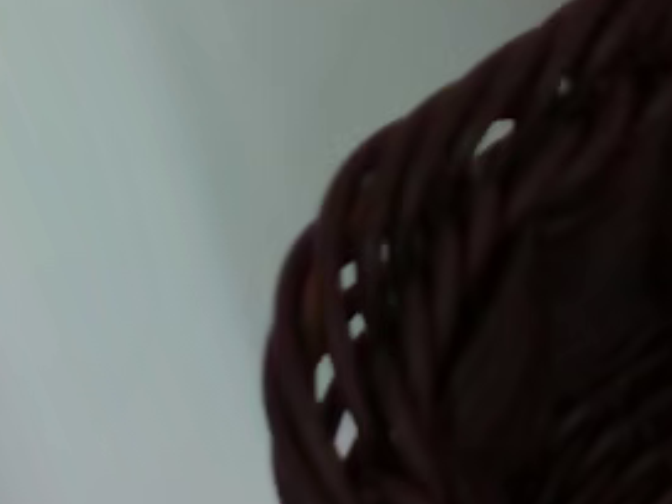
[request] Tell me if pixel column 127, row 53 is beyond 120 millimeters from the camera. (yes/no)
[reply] yes
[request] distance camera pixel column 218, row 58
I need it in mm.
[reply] approx. 249 millimeters
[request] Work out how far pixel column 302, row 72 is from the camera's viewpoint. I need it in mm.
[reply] approx. 250 millimeters
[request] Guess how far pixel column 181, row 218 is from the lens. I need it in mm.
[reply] approx. 246 millimeters
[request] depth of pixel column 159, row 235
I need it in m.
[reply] approx. 0.245 meters
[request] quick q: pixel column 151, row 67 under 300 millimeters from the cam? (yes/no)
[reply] yes
